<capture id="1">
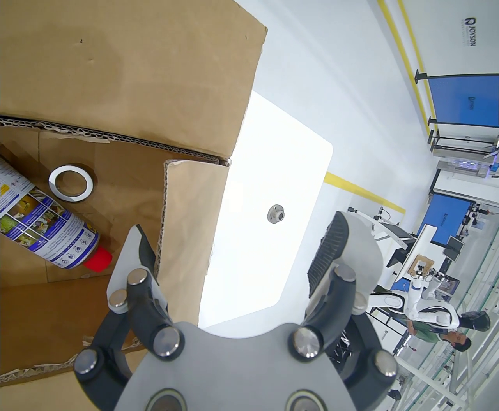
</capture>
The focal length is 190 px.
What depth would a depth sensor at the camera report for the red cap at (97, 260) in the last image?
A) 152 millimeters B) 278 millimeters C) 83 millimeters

B

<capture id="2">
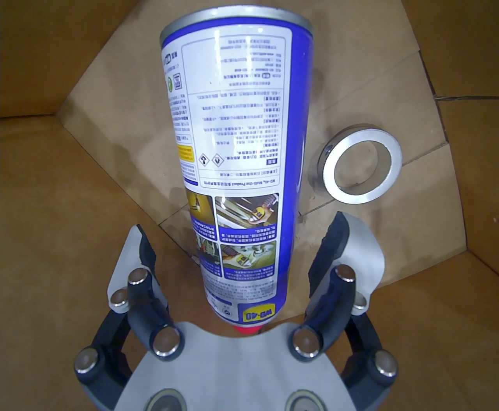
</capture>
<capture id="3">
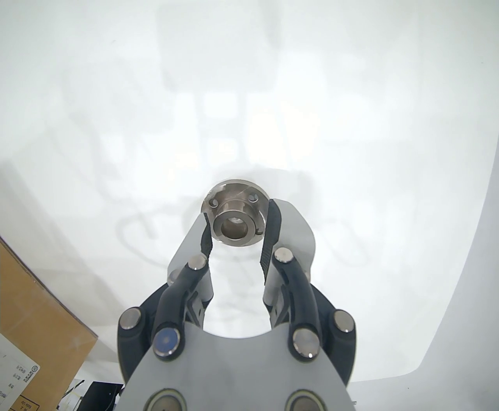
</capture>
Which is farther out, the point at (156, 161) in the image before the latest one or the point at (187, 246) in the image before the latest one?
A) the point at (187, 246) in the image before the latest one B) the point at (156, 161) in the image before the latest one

A

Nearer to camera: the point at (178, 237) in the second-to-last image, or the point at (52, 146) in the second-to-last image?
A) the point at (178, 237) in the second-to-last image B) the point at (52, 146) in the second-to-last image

B

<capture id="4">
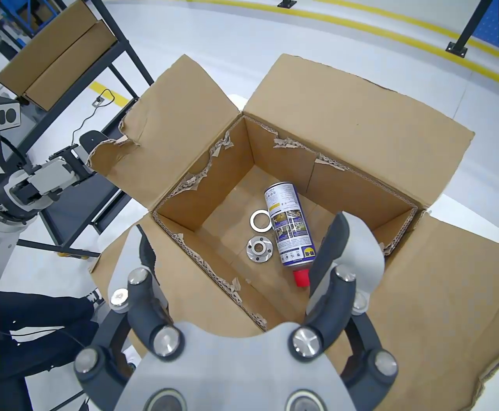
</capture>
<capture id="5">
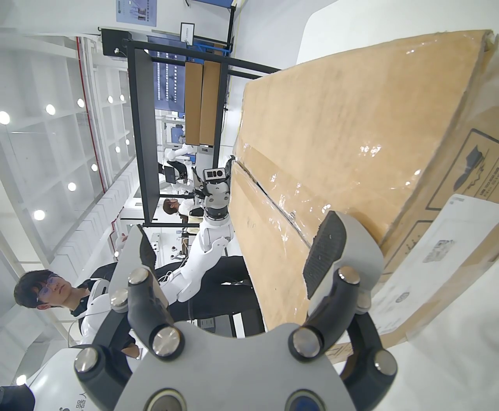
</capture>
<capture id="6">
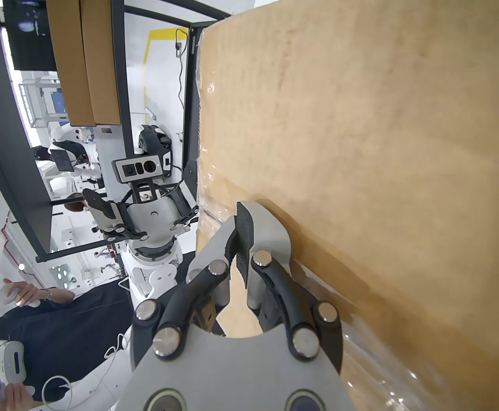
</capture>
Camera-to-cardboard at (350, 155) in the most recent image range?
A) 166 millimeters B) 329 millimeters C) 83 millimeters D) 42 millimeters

C

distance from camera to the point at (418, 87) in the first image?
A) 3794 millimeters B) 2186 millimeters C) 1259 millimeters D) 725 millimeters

B

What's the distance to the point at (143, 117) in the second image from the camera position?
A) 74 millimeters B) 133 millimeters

B

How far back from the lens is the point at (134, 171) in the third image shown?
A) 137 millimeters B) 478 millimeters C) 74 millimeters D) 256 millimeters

A

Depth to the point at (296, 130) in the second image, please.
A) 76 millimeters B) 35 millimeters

A

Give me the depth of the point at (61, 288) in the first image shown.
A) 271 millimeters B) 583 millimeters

A

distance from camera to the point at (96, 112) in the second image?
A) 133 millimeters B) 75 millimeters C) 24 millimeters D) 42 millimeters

A

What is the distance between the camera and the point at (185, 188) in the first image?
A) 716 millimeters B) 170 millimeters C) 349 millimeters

B

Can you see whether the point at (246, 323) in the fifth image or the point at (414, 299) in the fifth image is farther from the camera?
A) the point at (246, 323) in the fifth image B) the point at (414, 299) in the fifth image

A

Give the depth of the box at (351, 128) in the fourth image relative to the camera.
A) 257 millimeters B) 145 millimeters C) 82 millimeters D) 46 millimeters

A

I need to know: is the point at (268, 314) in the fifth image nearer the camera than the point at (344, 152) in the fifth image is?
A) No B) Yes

A

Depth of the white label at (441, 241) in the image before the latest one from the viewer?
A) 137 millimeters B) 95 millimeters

B

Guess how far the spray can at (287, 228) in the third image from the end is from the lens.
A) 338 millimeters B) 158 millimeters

A

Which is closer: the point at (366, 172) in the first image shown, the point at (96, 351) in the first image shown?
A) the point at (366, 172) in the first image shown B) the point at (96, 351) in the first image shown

B

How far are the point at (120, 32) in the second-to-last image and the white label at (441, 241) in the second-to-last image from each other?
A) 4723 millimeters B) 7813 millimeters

A

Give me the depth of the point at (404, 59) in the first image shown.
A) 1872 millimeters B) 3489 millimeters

A

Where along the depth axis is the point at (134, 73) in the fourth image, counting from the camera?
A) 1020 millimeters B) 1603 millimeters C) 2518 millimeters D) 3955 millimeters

B

